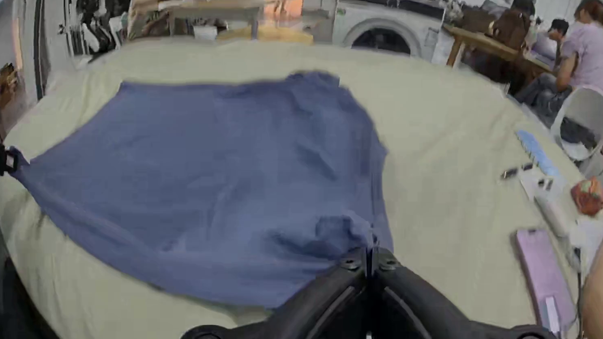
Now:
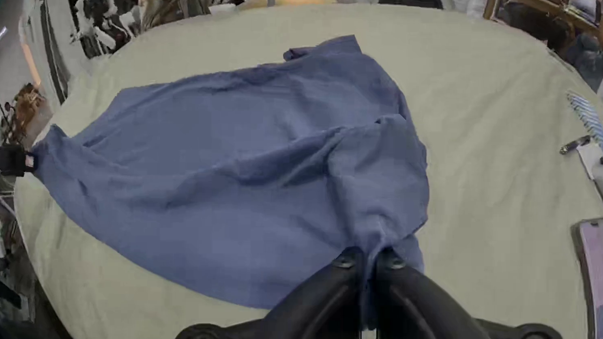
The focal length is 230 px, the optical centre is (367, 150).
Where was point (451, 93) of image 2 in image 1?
[409, 127]
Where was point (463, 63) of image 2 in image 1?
[423, 103]
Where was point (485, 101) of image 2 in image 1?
[439, 134]
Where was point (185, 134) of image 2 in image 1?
[181, 142]
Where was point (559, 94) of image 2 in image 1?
[507, 129]
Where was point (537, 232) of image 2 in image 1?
[481, 234]
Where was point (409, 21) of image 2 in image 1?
[379, 65]
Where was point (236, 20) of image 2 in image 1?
[222, 47]
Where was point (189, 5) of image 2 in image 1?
[176, 24]
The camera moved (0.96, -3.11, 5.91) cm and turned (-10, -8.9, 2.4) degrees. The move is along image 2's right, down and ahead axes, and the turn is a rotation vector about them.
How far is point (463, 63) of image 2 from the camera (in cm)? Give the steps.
Match in image 1: (423, 103)
Lens distortion: too large to triangulate
Estimated depth ≈ 43.6 cm
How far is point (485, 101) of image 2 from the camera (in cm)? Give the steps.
Match in image 1: (439, 134)
Lens distortion: too large to triangulate
Estimated depth ≈ 34.5 cm
